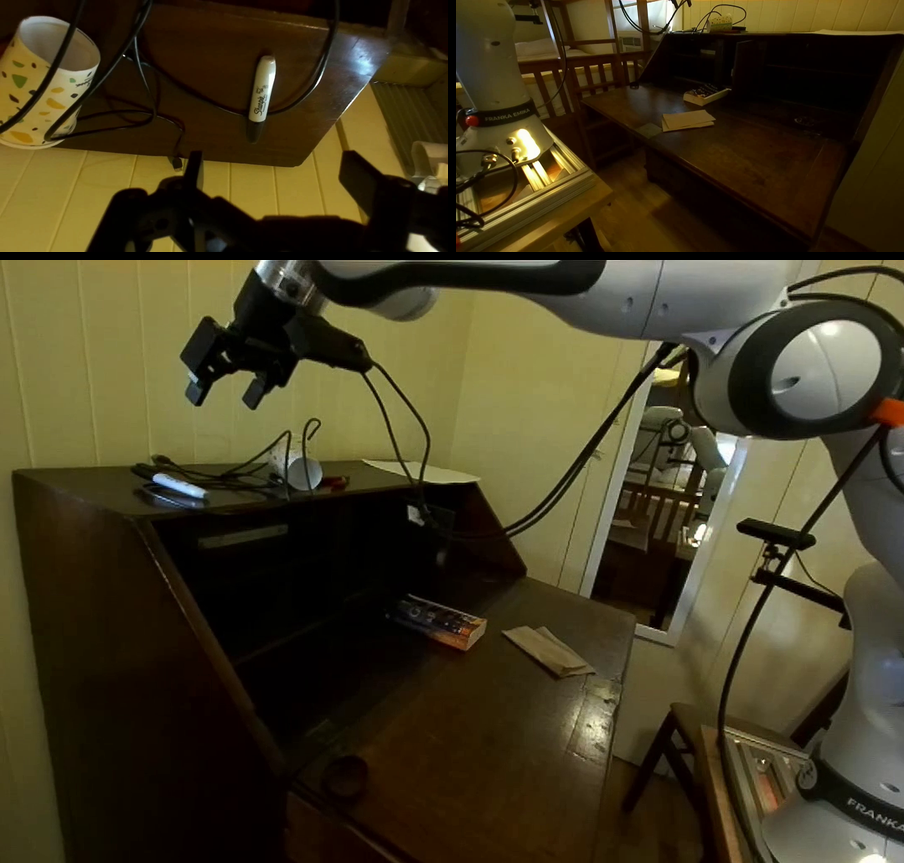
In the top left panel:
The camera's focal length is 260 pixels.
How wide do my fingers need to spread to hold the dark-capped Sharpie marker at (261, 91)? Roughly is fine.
2 centimetres
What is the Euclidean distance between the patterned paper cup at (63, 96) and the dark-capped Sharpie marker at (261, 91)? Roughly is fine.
19 centimetres
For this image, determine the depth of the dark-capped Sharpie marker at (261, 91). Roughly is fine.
28 centimetres
